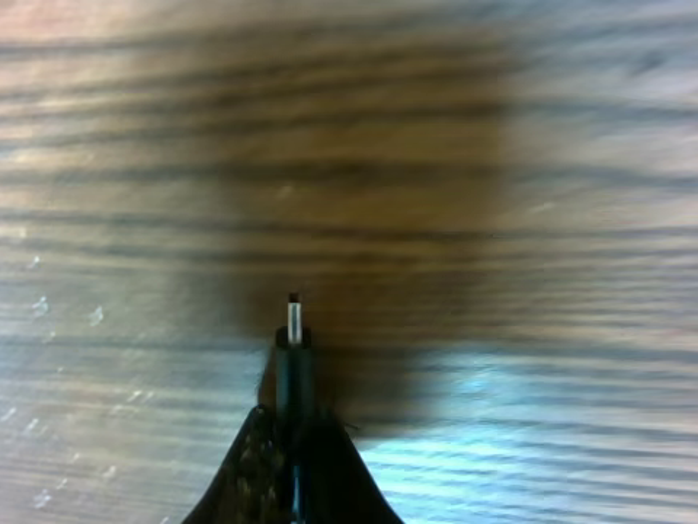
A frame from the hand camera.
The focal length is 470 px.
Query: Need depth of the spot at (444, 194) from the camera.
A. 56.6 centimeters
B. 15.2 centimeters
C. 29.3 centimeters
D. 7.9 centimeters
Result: D. 7.9 centimeters
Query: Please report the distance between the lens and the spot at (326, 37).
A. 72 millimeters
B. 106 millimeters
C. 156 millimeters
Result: A. 72 millimeters
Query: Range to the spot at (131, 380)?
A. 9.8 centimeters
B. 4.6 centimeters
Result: A. 9.8 centimeters
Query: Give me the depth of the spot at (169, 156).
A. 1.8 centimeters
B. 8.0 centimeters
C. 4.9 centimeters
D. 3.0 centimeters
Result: B. 8.0 centimeters
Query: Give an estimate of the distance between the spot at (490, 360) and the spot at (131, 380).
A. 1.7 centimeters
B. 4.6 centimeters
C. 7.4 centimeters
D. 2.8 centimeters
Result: C. 7.4 centimeters
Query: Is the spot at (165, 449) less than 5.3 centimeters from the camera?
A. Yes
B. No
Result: B. No
